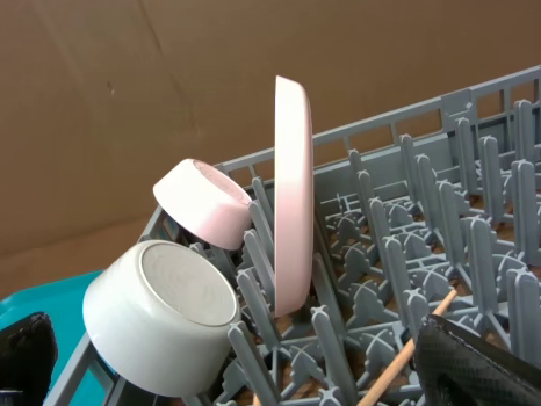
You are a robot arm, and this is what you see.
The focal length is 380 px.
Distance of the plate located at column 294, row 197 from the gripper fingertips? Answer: ~5 in
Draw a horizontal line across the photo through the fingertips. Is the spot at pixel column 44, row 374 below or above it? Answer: below
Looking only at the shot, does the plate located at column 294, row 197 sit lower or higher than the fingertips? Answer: higher
